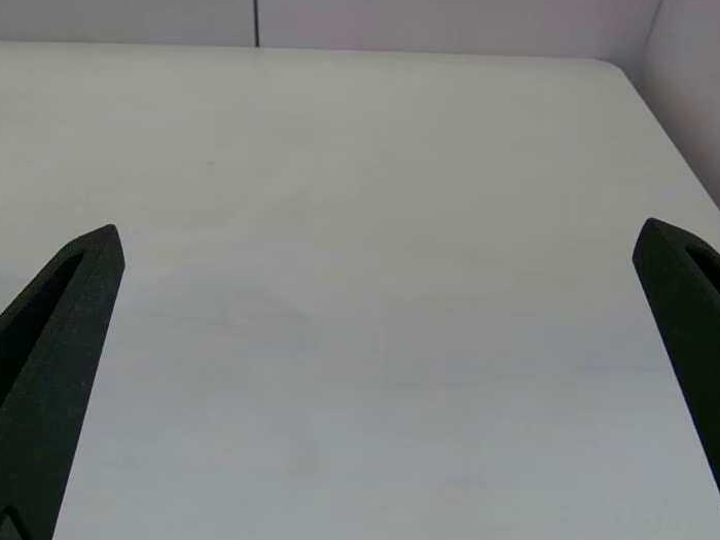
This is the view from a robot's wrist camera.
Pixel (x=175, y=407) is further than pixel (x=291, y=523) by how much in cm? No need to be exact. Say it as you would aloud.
four centimetres
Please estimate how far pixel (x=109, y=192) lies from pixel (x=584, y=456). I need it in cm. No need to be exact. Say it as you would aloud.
thirty-four centimetres
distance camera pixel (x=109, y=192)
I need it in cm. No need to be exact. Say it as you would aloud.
forty-five centimetres
